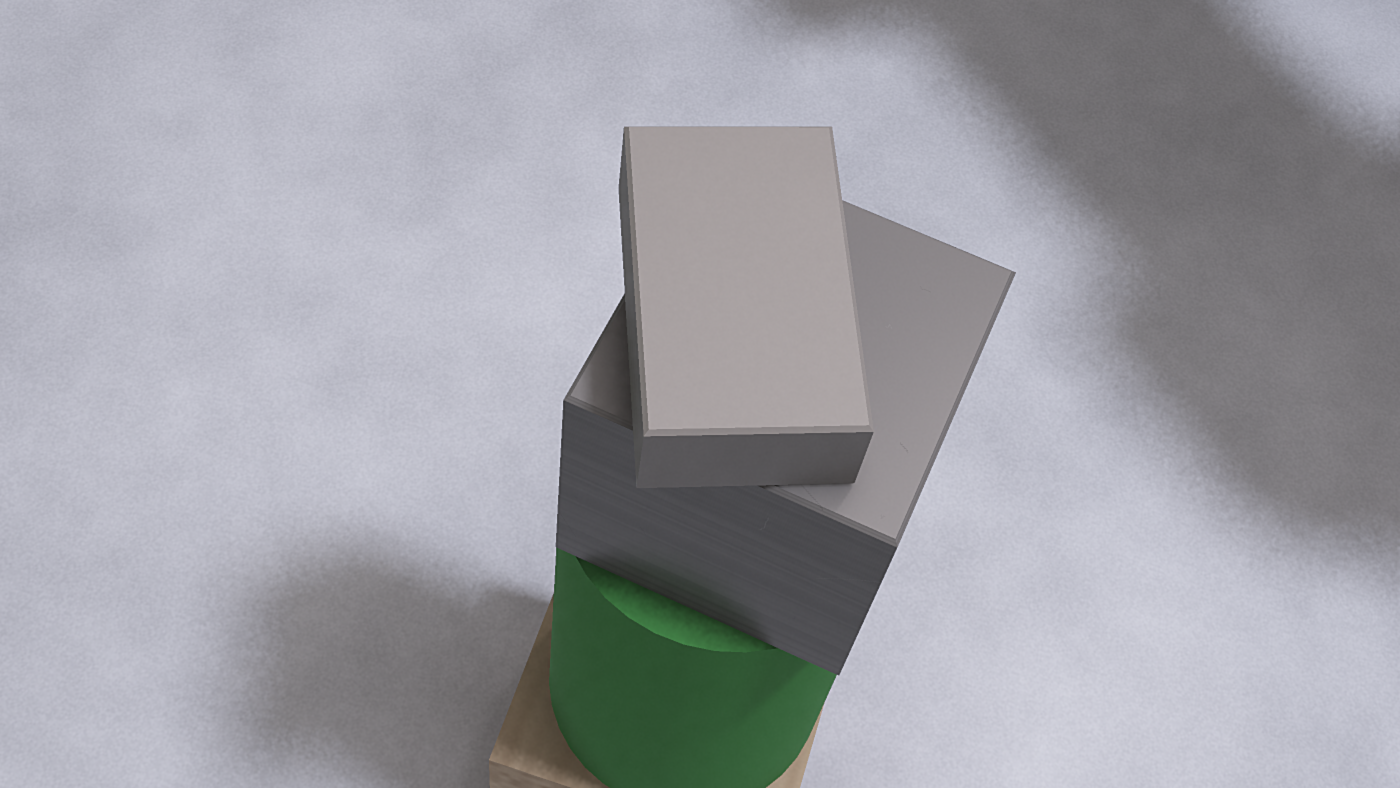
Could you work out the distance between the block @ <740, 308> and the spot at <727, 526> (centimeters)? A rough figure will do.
3
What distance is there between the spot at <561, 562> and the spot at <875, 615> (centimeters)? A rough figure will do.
13
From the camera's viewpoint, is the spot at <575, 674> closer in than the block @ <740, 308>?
no
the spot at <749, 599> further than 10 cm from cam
yes
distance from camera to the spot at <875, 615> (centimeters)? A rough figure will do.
36
